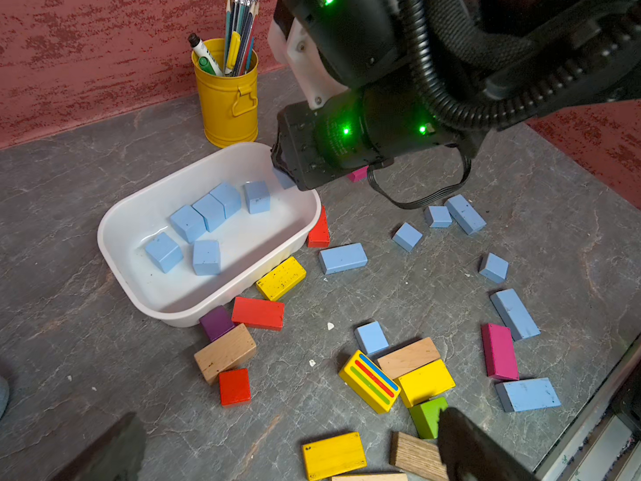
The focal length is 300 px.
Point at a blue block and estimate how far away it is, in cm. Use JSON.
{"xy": [511, 308], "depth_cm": 38.7}
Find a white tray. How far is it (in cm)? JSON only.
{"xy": [175, 295], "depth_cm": 36.4}
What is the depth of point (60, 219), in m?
0.403
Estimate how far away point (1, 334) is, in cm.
32.6
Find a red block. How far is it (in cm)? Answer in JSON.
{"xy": [260, 314], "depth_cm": 35.1}
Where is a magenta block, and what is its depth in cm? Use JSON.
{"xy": [502, 367], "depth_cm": 34.9}
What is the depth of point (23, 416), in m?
0.292
